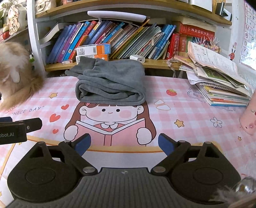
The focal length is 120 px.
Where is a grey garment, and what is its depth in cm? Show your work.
Pixel: (110, 83)
Endpoints: (78, 80), (144, 83)
Apparent span = √((144 − 78)² + (83 − 80)²) = 66 px
True span ≈ 17.3 cm
Depth = focal length × true span / apparent span = 120 × 17.3 / 66 = 31.5 cm
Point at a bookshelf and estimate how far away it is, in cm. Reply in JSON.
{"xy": [111, 41], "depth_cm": 47.7}
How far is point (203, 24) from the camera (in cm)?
36.7
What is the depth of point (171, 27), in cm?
41.9
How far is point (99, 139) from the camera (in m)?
0.237
